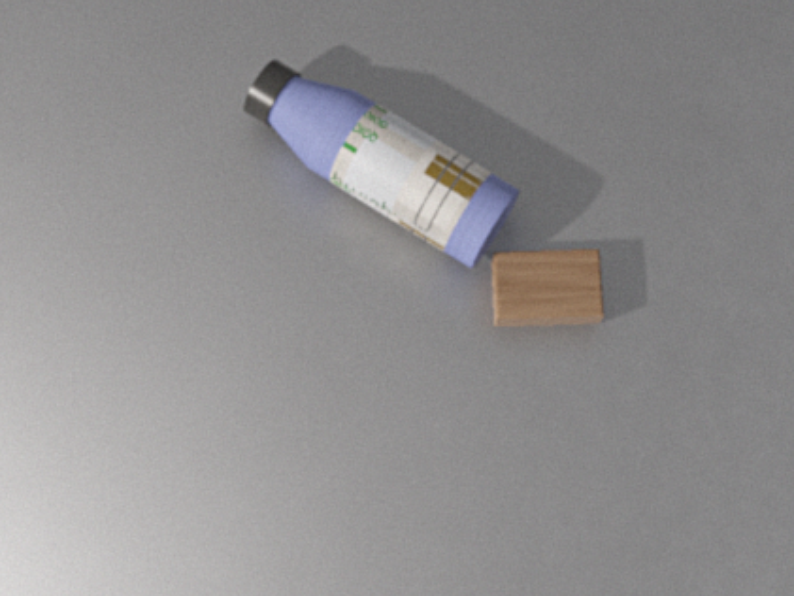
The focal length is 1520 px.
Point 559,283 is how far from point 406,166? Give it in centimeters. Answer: 9.0 centimeters
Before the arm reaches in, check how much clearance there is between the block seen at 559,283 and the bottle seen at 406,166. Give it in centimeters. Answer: 0.5 centimeters
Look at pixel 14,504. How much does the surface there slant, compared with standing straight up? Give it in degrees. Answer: 90°
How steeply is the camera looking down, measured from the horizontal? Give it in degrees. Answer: 78°
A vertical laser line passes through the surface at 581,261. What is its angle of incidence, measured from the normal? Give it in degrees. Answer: 1°
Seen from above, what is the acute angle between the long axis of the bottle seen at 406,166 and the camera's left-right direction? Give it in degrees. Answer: 33°
